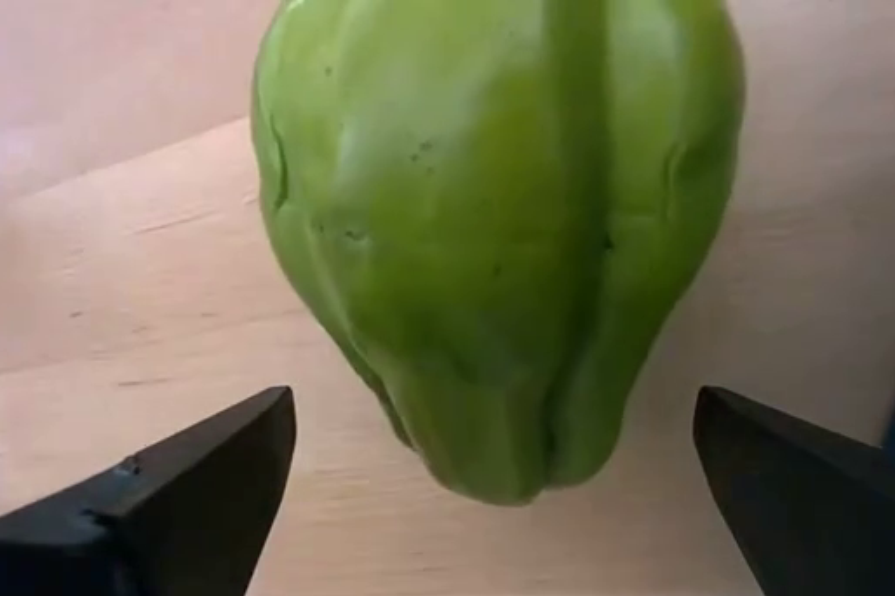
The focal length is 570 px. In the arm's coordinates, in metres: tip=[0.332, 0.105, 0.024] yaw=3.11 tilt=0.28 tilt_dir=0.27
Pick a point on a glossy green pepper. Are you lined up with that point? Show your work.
Glossy green pepper: pixel (497, 136)
Spot straight below the gripper: (506, 411)
Error right in the image ≈ 0.001 m
Error up in the image ≈ 0.054 m
Image right, in the arm's axes = (cos(yaw), sin(yaw)) = (cos(3.11), sin(3.11)) = (-1.000, 0.032)
Image up, in the arm's axes = (-sin(yaw), cos(yaw)) = (-0.032, -1.000)
Move = error right × image right + error up × image up = 0.001 × (-1.000, 0.032) + 0.054 × (-0.032, -1.000) = (-0.003, -0.054) m
Goal = tip + move = (0.332, 0.105) + (-0.003, -0.054) = (0.329, 0.051) m
Length of the move = √((-0.003)² + (-0.054)²) = 0.054 m
Lined up (within 0.02 m)? 0.054 ≥ 0.02, so no
